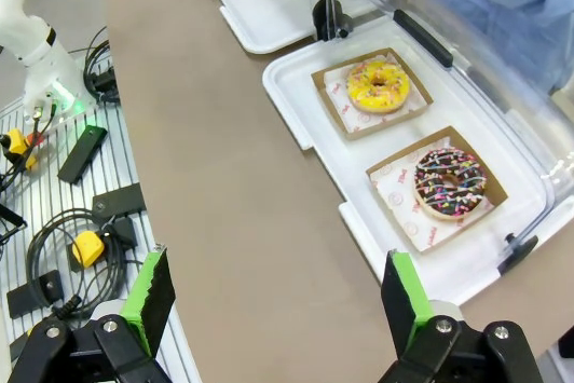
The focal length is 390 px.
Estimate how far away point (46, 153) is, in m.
0.88
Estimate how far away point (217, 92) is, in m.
0.65
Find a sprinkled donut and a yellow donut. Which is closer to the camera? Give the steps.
Sprinkled donut: pixel (449, 180), depth ≈ 43.4 cm
Yellow donut: pixel (378, 83), depth ≈ 55.7 cm
Depths: 43.4 < 55.7
Closer: sprinkled donut
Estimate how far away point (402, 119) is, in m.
0.53
